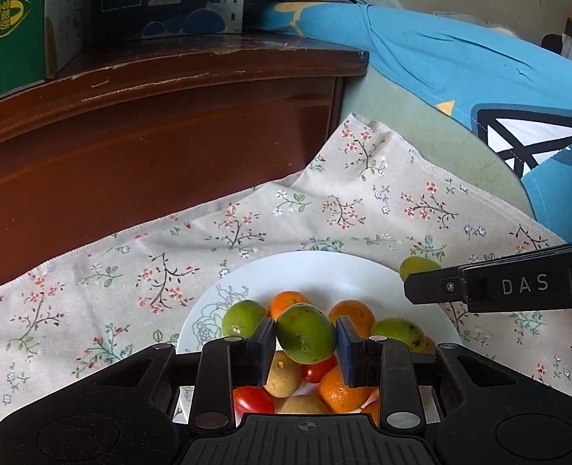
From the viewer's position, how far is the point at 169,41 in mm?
326

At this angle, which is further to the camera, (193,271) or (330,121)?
(330,121)

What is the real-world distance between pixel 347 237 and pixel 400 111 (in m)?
0.14

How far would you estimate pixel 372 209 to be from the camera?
14.06 inches

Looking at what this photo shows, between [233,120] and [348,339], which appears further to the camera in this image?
[233,120]

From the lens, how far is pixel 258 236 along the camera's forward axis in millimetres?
315

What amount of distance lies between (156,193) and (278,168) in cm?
14.0

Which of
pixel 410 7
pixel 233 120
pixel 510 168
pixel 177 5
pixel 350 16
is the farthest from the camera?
pixel 410 7

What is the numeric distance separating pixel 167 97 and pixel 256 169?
5.20 inches

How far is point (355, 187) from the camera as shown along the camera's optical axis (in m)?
0.37

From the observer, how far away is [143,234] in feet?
0.94

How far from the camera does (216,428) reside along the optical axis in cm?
5.7

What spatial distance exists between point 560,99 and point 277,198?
0.29 metres

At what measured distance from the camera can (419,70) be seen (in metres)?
0.27

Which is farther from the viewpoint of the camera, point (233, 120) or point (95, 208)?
point (233, 120)

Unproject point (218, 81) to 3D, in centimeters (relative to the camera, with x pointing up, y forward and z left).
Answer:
(12.3, 24.4, 5.6)

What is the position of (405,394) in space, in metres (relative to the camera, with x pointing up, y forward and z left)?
(-0.039, 0.068, -0.028)

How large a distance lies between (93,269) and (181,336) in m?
0.11

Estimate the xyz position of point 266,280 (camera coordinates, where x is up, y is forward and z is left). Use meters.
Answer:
(-0.038, 0.260, 0.015)

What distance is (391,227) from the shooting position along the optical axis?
1.113ft

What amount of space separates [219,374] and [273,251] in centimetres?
21.1

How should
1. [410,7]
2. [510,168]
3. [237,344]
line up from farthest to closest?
1. [410,7]
2. [510,168]
3. [237,344]

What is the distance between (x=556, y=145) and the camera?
0.19 m
